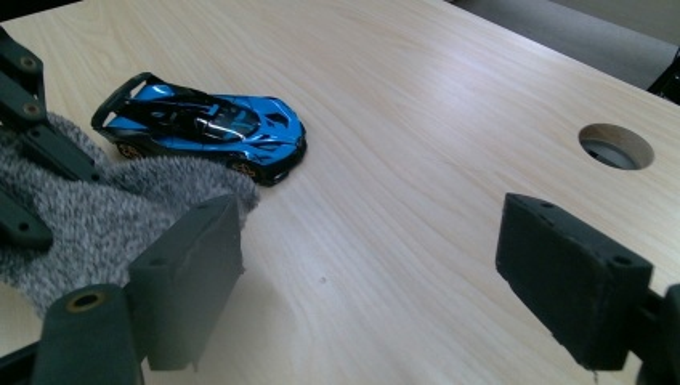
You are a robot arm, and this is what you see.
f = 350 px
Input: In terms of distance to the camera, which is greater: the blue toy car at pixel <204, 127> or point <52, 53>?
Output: That would be point <52, 53>.
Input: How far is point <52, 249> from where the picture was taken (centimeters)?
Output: That's 13 cm.
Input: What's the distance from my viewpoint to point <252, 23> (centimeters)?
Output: 39 cm or so.
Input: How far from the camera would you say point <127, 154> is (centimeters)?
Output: 26 cm, roughly.
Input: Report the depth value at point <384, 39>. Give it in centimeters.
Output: Looks like 36 cm.
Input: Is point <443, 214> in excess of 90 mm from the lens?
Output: Yes.
